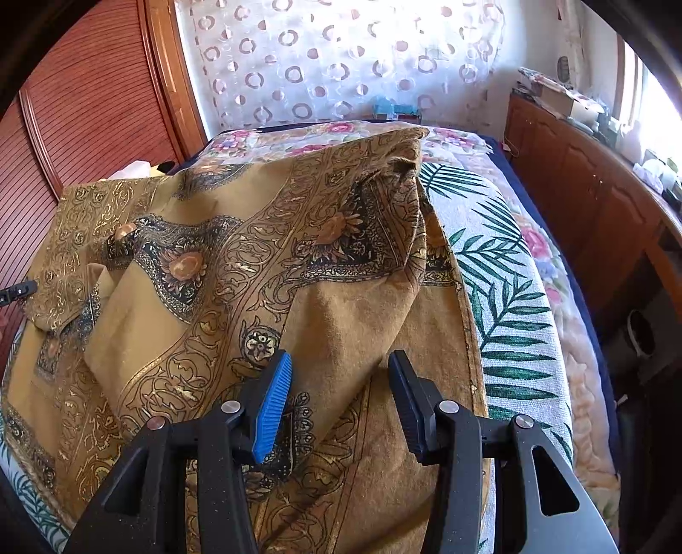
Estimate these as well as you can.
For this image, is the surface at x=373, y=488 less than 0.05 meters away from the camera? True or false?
false

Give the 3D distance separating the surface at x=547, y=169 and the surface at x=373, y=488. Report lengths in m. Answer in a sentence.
The 3D distance between the surface at x=547, y=169 and the surface at x=373, y=488 comes to 1.646 meters.

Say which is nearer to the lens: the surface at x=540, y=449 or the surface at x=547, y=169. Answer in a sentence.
Depth-wise, of the surface at x=540, y=449 and the surface at x=547, y=169, the nearer is the surface at x=540, y=449.

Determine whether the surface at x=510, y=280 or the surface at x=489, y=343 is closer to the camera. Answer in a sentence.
Measured from the camera, the closer of the surface at x=510, y=280 and the surface at x=489, y=343 is the surface at x=489, y=343.

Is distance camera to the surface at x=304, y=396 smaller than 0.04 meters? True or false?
false

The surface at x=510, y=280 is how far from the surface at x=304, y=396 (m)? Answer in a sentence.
Measured in 3D, the distance from the surface at x=304, y=396 to the surface at x=510, y=280 is 0.147 meters.

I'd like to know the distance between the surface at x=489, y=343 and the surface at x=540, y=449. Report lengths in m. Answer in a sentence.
distance from the surface at x=489, y=343 to the surface at x=540, y=449 is roughly 0.084 meters

